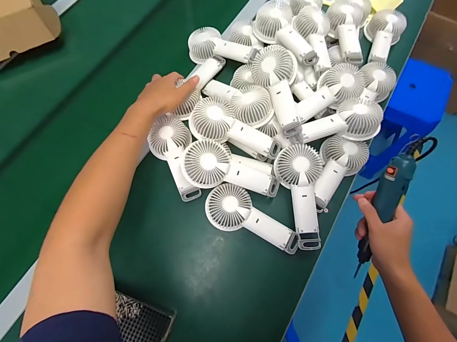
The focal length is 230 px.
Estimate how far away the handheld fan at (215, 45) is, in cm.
53.6
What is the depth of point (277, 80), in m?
0.430
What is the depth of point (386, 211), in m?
0.382
